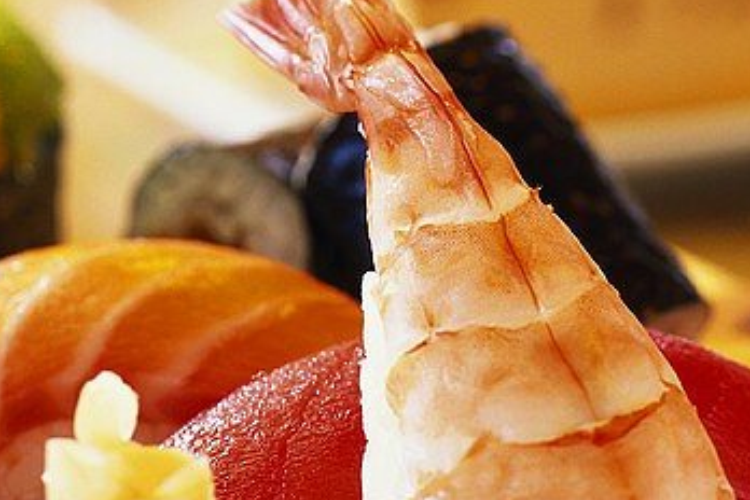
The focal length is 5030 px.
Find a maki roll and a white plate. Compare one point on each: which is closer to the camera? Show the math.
Maki roll: at (328, 186), depth ≈ 60.0 cm
White plate: at (660, 143), depth ≈ 82.0 cm
Depths: 60.0 < 82.0
Closer to the camera: maki roll
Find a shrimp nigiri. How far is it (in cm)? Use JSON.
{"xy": [533, 436], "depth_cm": 48.9}
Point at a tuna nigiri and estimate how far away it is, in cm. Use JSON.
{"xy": [322, 470], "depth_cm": 52.6}
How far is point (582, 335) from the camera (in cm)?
49.3
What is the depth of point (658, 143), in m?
0.820
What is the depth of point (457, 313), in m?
0.493
